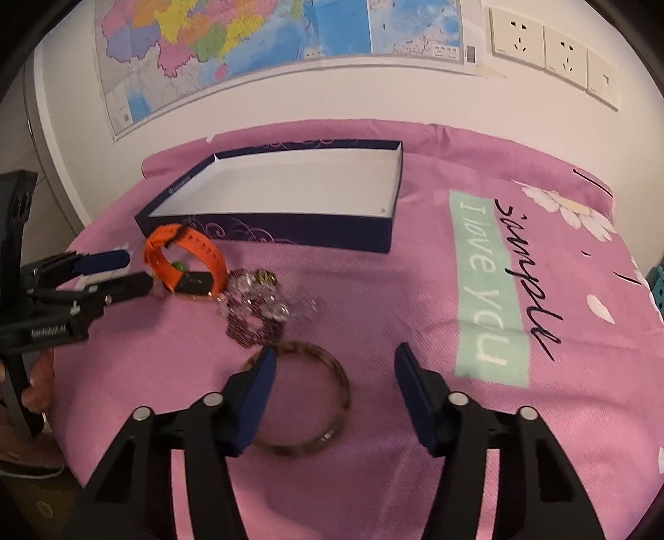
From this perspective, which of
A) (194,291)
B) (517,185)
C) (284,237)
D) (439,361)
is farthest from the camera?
(517,185)

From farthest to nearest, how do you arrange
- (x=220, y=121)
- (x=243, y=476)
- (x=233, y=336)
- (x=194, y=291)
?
(x=220, y=121) > (x=194, y=291) > (x=233, y=336) > (x=243, y=476)

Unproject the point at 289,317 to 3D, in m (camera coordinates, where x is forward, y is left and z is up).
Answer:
(0.157, 0.027, -0.019)

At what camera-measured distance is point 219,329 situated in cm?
15.6

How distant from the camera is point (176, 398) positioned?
124 mm

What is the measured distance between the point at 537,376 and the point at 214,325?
20.8cm

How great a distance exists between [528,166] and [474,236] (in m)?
0.245

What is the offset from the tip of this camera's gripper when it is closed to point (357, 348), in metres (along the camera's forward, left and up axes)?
(0.009, -0.013, 0.003)

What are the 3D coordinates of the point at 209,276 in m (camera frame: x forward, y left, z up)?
(0.178, 0.094, 0.009)

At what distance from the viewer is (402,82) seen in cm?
27.7

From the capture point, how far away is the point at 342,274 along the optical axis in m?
0.177

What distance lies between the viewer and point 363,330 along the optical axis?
145 mm

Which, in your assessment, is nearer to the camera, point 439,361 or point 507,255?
point 439,361

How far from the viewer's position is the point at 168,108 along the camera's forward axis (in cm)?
38.4

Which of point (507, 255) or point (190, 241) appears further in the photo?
point (507, 255)

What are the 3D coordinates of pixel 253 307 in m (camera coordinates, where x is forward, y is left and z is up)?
(0.162, 0.053, -0.013)

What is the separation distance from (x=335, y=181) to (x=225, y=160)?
21.3 cm

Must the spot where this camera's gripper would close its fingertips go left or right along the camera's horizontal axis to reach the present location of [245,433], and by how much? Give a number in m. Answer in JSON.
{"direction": "left", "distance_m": 0.029}

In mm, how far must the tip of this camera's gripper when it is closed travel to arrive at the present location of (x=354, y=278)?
63

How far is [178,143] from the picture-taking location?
454 mm

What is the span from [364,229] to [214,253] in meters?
0.103

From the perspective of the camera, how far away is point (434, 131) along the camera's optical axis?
30.5cm

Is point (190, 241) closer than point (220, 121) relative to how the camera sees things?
Yes

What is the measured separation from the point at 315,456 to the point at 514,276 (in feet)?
0.589

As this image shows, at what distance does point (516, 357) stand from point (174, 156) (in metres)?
0.680

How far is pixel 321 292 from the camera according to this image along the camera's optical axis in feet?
0.551

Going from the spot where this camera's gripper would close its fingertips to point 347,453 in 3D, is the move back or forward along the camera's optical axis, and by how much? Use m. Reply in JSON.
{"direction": "back", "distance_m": 0.029}
